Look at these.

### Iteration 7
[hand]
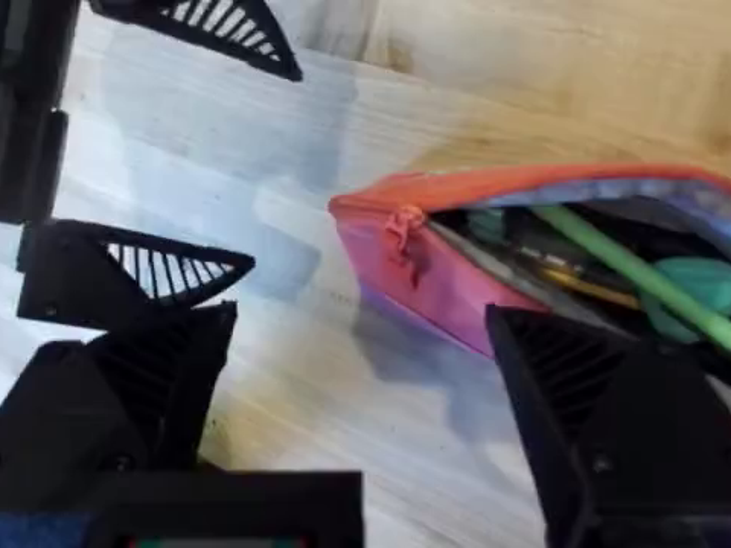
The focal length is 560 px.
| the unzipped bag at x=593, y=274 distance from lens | 26.5 centimetres |
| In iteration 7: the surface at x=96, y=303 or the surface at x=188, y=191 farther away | the surface at x=188, y=191 |
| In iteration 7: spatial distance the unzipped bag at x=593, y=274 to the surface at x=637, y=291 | 2.0 centimetres |

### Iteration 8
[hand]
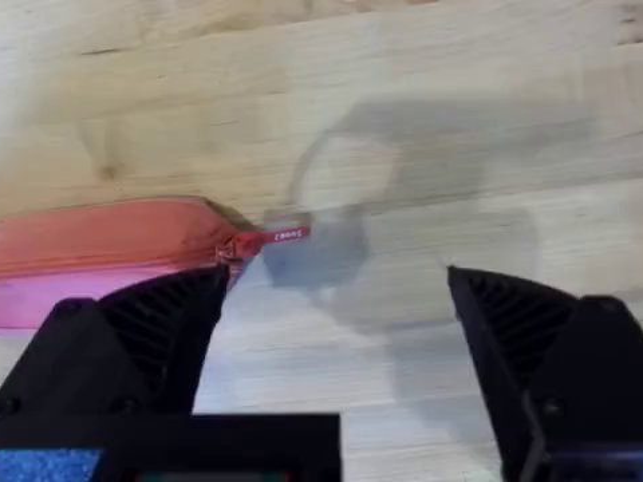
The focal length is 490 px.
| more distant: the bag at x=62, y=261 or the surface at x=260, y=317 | the surface at x=260, y=317 |
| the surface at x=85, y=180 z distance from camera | 36.2 centimetres |
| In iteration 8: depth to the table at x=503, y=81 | 33.4 centimetres |
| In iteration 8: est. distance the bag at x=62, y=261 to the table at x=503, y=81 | 30.7 centimetres |
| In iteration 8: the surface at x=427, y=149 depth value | 34.4 centimetres |
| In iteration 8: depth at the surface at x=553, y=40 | 32.8 centimetres |
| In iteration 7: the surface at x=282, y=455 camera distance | 37.3 centimetres |
